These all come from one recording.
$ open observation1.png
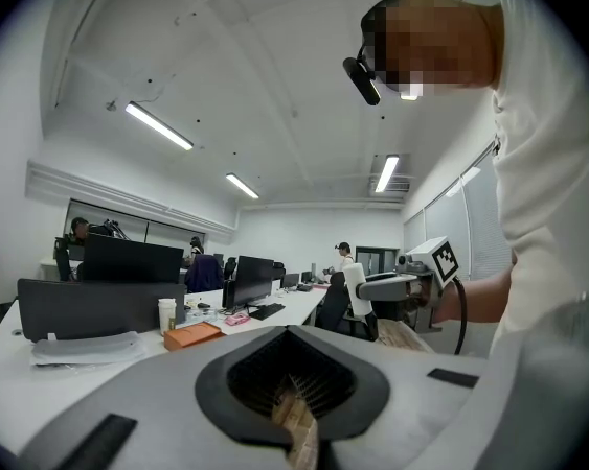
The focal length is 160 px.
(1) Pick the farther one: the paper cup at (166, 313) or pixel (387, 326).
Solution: pixel (387, 326)
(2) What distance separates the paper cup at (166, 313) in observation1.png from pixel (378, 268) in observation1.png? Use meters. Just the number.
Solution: 4.58
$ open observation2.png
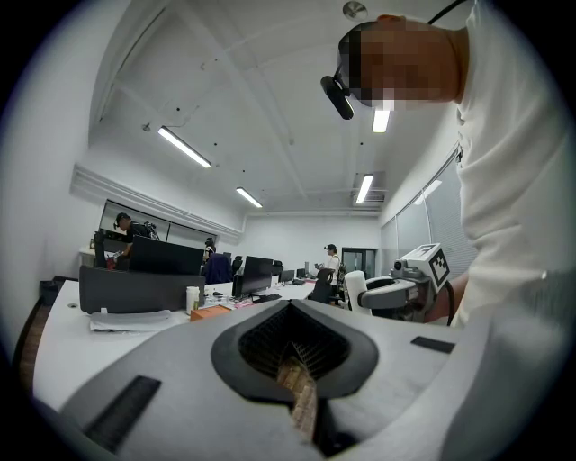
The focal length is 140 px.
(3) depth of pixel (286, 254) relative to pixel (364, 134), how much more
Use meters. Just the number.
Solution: 2.43
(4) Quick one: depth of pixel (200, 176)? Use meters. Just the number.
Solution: 3.68
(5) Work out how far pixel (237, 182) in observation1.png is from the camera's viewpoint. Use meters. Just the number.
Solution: 3.39
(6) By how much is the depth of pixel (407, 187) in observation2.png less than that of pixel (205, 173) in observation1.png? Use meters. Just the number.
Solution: 1.86
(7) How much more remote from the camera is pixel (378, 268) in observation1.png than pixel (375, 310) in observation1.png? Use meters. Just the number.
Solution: 3.79
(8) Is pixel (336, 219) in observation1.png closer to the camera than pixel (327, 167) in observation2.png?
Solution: No
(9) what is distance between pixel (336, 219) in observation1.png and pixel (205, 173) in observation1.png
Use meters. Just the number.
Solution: 3.89
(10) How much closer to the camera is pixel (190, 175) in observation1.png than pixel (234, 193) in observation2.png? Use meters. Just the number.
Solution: 1.11
